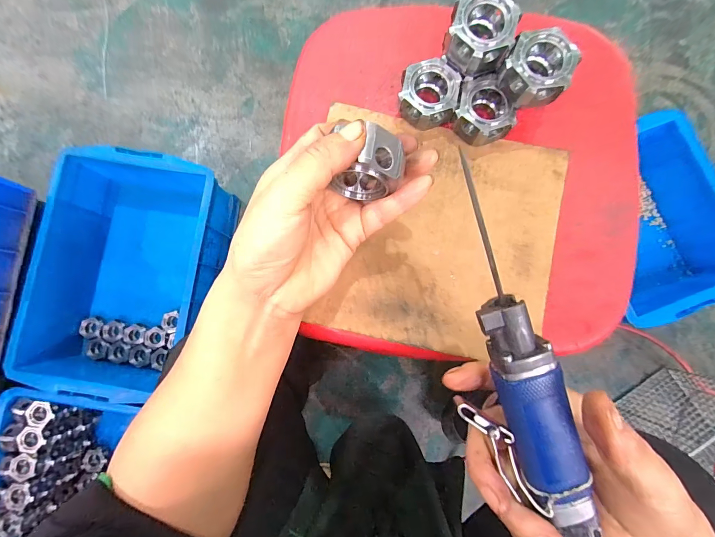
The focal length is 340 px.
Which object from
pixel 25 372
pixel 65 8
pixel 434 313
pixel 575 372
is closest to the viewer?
pixel 434 313

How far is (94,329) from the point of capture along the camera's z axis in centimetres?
74.5

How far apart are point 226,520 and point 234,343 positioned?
0.154 meters

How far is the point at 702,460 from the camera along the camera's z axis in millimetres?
745

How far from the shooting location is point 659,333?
0.778 metres

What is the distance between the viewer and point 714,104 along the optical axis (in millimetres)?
844

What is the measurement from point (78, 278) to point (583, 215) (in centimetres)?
91.3

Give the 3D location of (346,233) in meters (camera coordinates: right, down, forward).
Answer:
(-0.007, -0.022, 0.208)

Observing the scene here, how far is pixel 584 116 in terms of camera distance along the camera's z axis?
28.9 cm

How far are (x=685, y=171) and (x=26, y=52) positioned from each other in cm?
154.9

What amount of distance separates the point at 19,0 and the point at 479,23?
1232 mm

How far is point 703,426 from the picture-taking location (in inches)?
21.63

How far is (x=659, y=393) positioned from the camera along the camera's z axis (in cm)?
71.6

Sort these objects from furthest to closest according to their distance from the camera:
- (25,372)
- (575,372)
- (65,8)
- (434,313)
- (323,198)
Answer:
(65,8) → (575,372) → (25,372) → (434,313) → (323,198)

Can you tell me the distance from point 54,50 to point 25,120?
0.193 m

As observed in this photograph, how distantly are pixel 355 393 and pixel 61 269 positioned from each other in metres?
0.657

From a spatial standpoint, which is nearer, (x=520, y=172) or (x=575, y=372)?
(x=520, y=172)

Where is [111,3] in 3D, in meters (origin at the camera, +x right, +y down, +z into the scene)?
(-0.622, -0.672, 0.855)

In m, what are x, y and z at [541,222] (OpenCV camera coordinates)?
(0.146, -0.036, 0.267)

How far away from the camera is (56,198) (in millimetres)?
644

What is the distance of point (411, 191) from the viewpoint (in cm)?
19.2

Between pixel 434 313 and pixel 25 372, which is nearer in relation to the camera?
pixel 434 313

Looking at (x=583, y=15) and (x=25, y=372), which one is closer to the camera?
(x=25, y=372)
